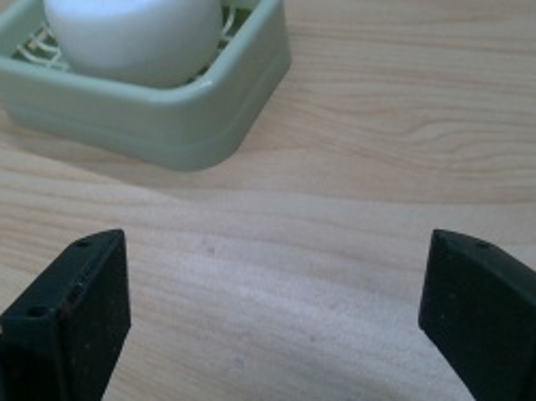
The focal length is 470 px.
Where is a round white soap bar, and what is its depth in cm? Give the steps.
Pixel: (136, 33)
Edges: (56, 37), (217, 37)
Apparent size = 217 - 56 = 161 px
Actual size ≈ 5.8 cm
Distance from the camera = focal length * actual size / apparent size = 470 * 5.8 / 161 = 16.9 cm
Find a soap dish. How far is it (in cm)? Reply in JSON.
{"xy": [179, 127], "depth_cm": 16.5}
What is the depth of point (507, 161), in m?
0.161
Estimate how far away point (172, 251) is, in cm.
16.3
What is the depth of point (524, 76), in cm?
18.1
